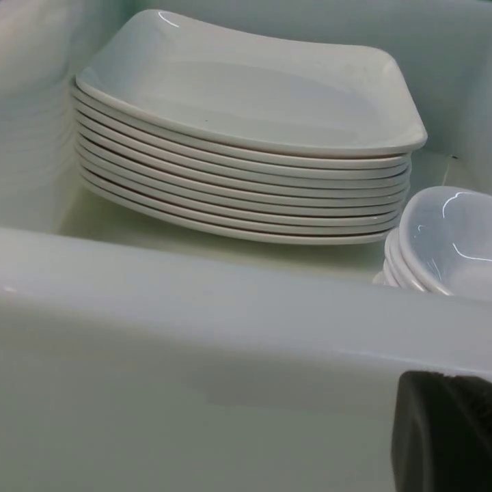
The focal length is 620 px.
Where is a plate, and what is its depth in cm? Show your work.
Position in the image: (242, 89)
Edges: (92, 59), (419, 116)
Span in the image = √((419 − 92)² + (116 − 59)²) = 332 px
Real span ≈ 23.7 cm
Depth = focal length × real span ÷ span in the image = 620 × 23.7 ÷ 332 = 44.3 cm
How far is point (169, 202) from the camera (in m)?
0.412
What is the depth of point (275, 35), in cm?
59.3
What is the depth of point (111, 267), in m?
0.155
